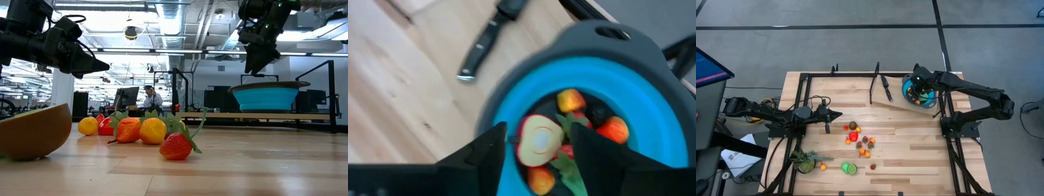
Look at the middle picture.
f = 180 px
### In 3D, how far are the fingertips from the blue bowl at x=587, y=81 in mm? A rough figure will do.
116 mm, roughly.

